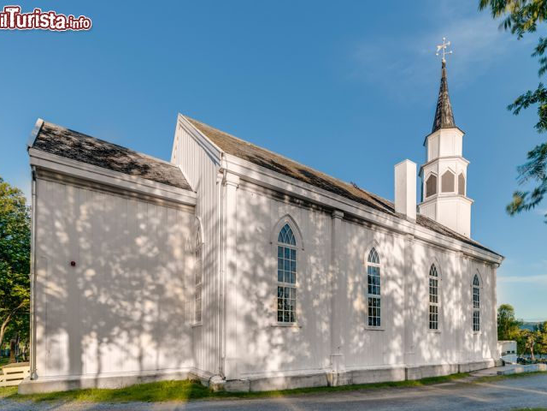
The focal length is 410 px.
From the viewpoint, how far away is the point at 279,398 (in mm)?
10713

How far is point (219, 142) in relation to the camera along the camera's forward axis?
14246 millimetres

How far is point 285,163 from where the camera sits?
59.8 ft

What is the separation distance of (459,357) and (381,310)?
742cm

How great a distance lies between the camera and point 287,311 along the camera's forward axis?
1279 cm

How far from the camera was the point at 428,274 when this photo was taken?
19031 millimetres

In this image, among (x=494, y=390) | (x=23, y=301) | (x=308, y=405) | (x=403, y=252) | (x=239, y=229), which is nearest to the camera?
(x=308, y=405)

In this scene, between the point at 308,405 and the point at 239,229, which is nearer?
the point at 308,405

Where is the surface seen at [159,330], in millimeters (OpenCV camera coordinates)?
(-3490, 3802, 12439)

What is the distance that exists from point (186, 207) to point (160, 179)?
1275 millimetres

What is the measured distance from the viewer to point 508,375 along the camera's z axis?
20294 millimetres

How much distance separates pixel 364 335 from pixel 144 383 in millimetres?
7915

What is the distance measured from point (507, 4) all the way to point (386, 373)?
1348cm

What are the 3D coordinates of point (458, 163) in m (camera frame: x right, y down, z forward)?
(12.15, -2.72, 26.83)

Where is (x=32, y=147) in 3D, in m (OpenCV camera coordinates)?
(-6.39, -1.53, 10.78)

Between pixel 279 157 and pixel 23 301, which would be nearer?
pixel 279 157

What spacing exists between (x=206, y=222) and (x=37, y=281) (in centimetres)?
483

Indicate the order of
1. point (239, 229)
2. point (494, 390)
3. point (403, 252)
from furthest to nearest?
point (403, 252), point (494, 390), point (239, 229)

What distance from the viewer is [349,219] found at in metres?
15.4

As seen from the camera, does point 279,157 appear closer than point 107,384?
No

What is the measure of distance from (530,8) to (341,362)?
37.5ft

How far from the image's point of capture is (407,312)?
17.3 meters

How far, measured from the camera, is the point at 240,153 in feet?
46.4
